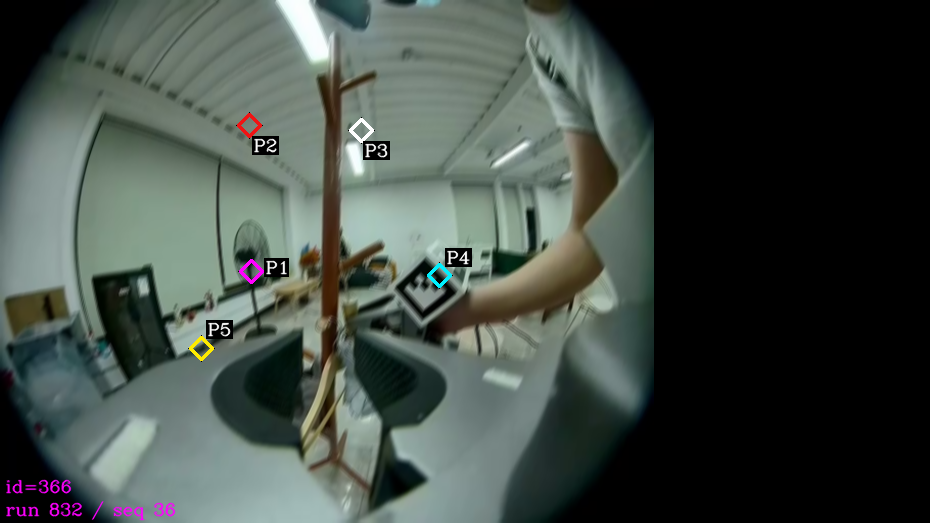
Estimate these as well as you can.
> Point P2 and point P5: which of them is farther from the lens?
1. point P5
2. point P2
2. point P2
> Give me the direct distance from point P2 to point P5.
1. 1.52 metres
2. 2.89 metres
2. 2.89 metres
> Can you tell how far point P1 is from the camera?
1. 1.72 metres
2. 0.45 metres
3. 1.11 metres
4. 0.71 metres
1. 1.72 metres
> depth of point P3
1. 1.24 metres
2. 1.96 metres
2. 1.96 metres
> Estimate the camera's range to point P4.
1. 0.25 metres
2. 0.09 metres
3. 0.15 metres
3. 0.15 metres
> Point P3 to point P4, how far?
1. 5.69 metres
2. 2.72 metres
2. 2.72 metres
